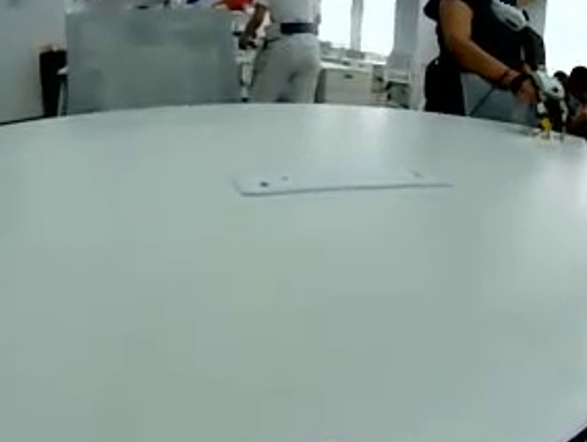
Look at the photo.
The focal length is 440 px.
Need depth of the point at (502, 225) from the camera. 49.0 cm
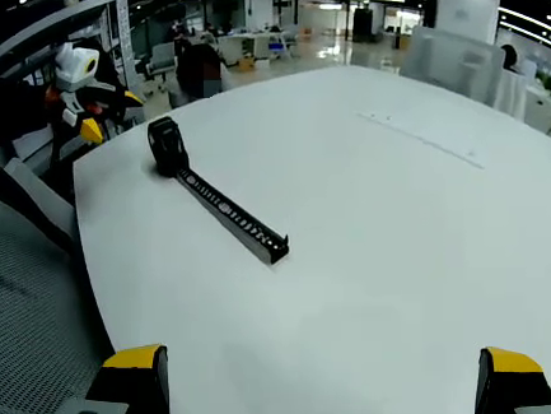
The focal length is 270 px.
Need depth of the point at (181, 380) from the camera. 18.2 cm
